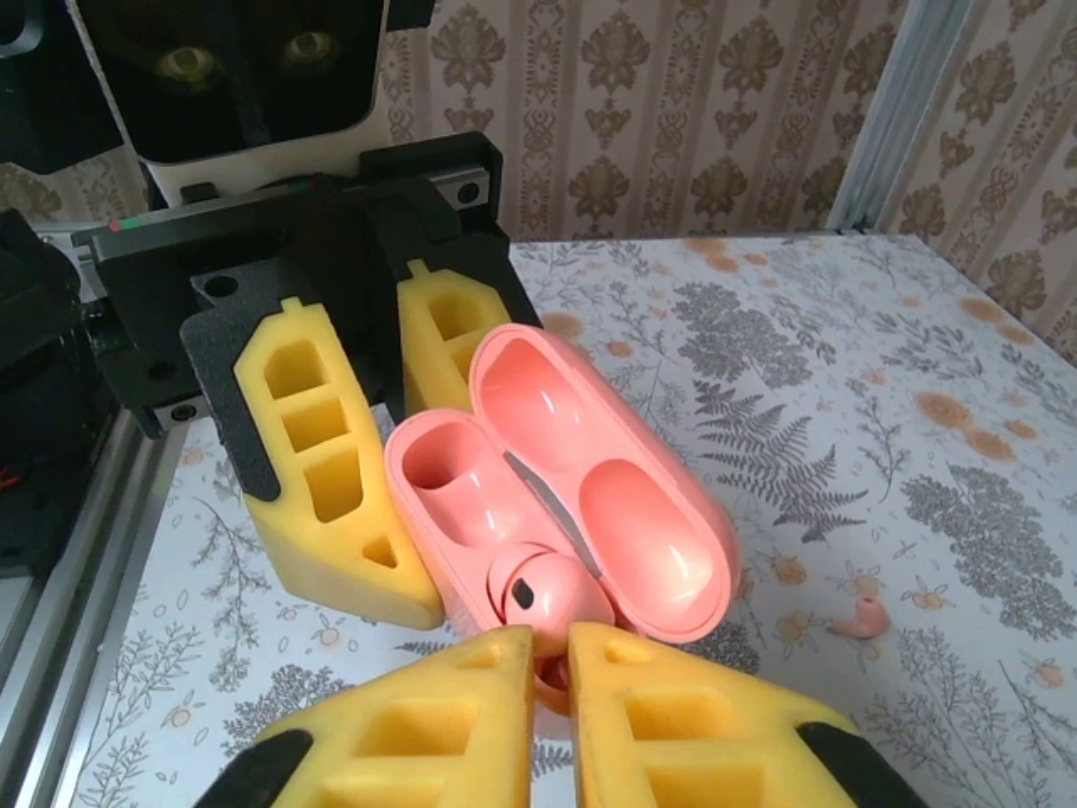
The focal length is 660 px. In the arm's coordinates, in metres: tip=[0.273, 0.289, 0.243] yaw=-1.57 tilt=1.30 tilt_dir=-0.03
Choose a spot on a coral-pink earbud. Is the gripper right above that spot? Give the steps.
Coral-pink earbud: pixel (551, 593)
Spot straight below the gripper: (551, 653)
Gap right in the picture ≈ -0.001 m
Gap up in the picture ≈ 0.005 m
Picture right, in the arm's axes = (cos(yaw), sin(yaw)) = (cos(-1.57), sin(-1.57)) = (0.001, -1.000)
Picture up, in the arm's axes = (-sin(yaw), cos(yaw)) = (1.000, 0.001)
Move = gap right · picture right + gap up · picture up = -0.001 · (0.001, -1.000) + 0.005 · (1.000, 0.001) = (0.005, 0.001) m
New position = tip + move = (0.273, 0.289) + (0.005, 0.001) = (0.278, 0.290) m
Distance to move = √(0.005² + 0.001²) = 0.005 m
Lined up (within 0.02 m)? 0.005 < 0.02, so yes
